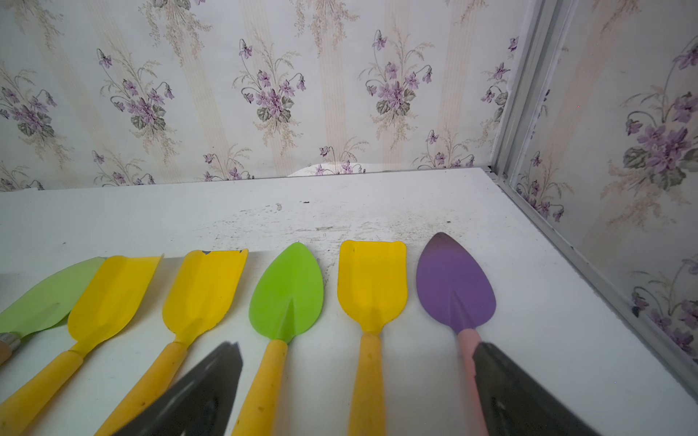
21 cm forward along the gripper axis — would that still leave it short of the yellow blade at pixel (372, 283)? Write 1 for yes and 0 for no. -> 0
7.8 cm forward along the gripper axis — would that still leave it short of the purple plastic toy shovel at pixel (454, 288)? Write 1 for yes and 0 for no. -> 1
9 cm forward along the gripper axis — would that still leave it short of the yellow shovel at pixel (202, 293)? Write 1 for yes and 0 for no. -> 1
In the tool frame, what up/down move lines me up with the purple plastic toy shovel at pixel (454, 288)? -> Down by 3.5 in.
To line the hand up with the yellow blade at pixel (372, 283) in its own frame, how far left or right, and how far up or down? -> Right by 0.9 in and down by 3.3 in.
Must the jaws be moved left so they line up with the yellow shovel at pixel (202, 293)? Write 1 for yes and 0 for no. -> 1
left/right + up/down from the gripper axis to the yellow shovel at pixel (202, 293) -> Left by 6.1 in and down by 3.6 in.
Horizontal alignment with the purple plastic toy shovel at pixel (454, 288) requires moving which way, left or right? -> Right.
